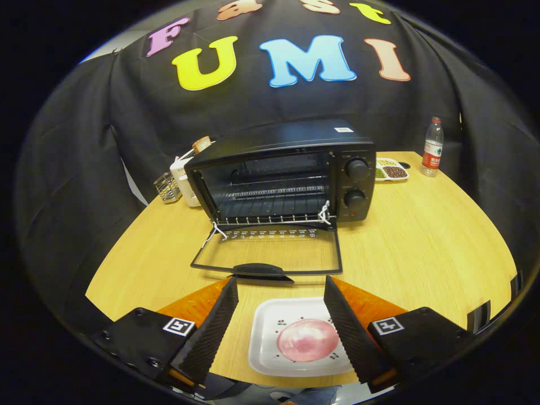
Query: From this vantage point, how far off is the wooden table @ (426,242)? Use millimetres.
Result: 249 mm
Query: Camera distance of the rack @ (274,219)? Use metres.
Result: 0.359 m
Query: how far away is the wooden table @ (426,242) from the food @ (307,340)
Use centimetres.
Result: 28.9 cm
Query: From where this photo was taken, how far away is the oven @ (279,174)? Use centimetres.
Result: 52.0 cm
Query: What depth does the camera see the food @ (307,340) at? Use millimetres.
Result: 164 mm
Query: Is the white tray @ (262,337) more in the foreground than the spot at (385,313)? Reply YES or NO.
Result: NO
